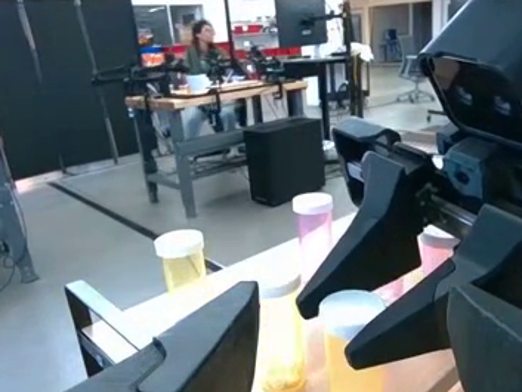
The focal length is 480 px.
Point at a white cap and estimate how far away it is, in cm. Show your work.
Pixel: (179, 243)
Endpoints: (156, 248), (202, 239)
Apparent span = √((202 − 156)² + (248 − 239)²) = 47 px
True span ≈ 2.6 cm
Distance = focal length × true span ÷ apparent span = 480 × 2.6 ÷ 47 = 26.6 cm
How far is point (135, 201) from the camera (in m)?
3.92
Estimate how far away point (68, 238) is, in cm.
322.9
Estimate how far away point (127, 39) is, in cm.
436.1
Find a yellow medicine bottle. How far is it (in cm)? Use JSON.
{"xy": [351, 308], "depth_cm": 20.9}
